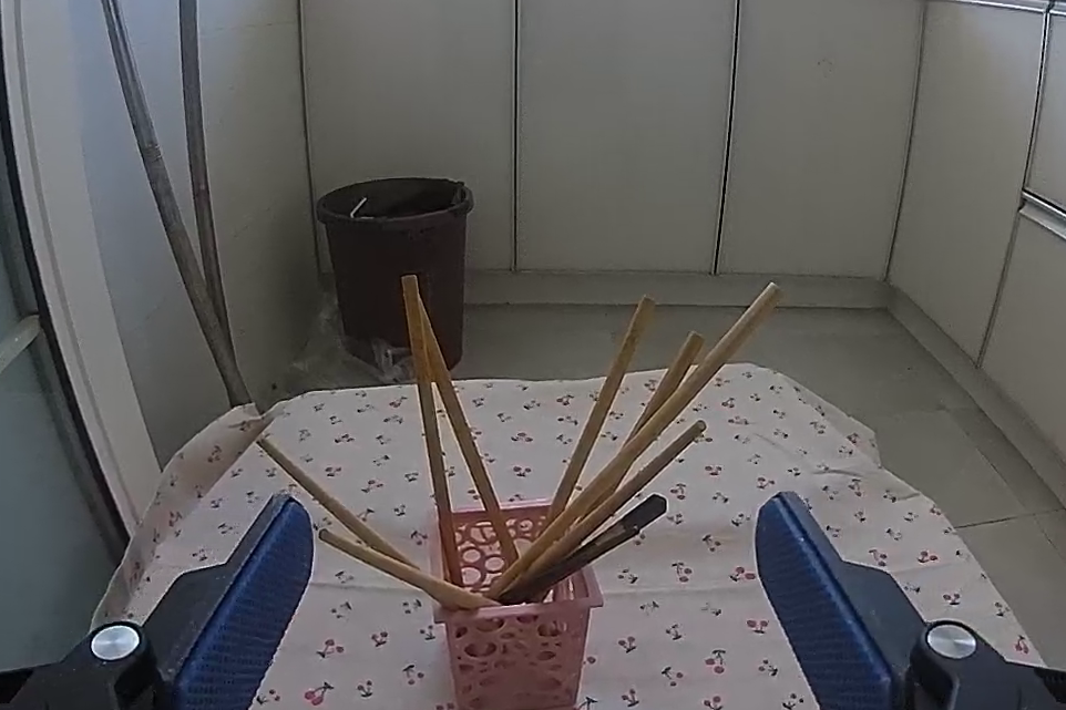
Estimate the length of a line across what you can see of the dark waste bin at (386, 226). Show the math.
Real size ≈ 21.5 cm
Edges: (331, 266), (463, 274)
Size in the image = sqrt((463 - 331)^2 + (274 - 266)^2) = 132 px
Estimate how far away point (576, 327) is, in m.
1.334
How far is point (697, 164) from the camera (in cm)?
125.5
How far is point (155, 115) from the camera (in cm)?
67.1
